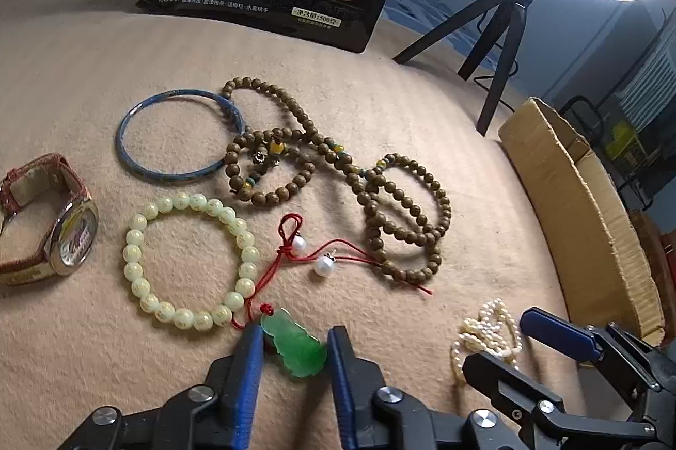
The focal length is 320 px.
1. To put the watch where the green jade pendant is, should it go right or left in the photo?
[1] left
[2] right
2
2. When the watch is moved to the green jade pendant, is the motion up or down in the image?
[1] down
[2] up
1
3. If the gripper fingers can only open to 2.5 centimetres, is the green jade pendant narrow enough to fit between them?
[1] Yes
[2] No
1
